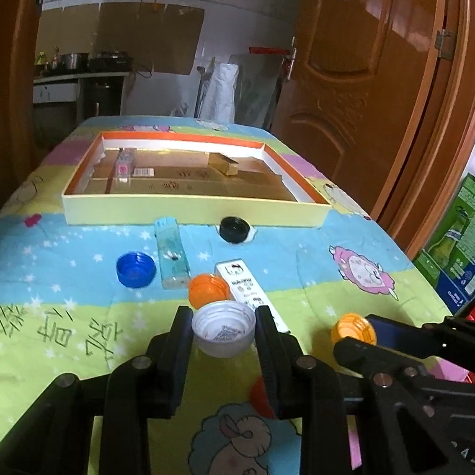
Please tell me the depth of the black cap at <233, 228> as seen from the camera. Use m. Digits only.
0.249
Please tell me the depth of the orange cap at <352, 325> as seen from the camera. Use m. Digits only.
0.142
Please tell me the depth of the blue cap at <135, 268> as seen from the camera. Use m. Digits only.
0.194
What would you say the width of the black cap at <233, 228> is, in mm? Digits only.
28
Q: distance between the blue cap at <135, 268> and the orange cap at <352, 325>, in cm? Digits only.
16.1
